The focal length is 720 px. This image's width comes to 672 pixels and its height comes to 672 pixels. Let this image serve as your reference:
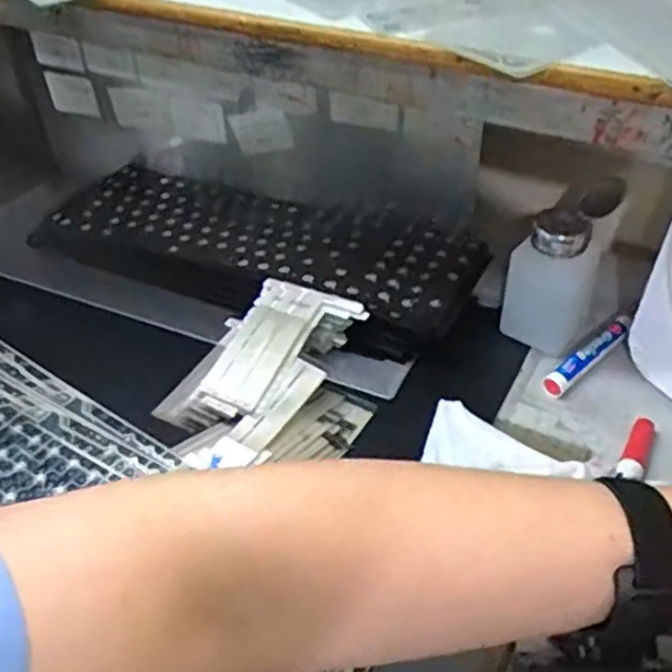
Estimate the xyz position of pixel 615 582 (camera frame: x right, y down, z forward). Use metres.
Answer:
(0.114, 0.101, 0.294)

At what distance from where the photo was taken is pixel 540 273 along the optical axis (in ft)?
1.739

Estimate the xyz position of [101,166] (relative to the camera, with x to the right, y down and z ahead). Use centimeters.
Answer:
(-23.0, -16.7, 70.5)

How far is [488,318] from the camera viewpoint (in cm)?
57.7

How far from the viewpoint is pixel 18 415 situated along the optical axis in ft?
1.598

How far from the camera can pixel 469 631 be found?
29.5 centimetres

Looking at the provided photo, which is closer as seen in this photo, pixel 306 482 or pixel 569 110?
pixel 306 482

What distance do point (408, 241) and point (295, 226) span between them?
104 mm

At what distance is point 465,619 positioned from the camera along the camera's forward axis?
0.947 ft

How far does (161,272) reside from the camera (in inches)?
24.29

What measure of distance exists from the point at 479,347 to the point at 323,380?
0.131m

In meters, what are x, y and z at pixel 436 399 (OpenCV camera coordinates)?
(0.072, 0.045, 0.511)

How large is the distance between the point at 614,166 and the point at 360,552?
0.498 meters

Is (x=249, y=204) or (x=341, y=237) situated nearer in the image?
(x=341, y=237)

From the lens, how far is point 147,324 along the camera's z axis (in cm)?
58.8

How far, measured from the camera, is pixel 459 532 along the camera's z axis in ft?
0.910

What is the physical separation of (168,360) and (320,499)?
363 millimetres

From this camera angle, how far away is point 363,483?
11.10 inches

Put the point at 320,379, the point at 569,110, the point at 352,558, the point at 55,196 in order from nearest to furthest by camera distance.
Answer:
the point at 352,558 < the point at 569,110 < the point at 320,379 < the point at 55,196

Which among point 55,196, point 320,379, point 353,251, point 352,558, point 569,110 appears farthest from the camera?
point 55,196

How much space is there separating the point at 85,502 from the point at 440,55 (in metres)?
0.270

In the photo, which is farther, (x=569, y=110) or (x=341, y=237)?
(x=341, y=237)

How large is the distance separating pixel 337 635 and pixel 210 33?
13.78 inches
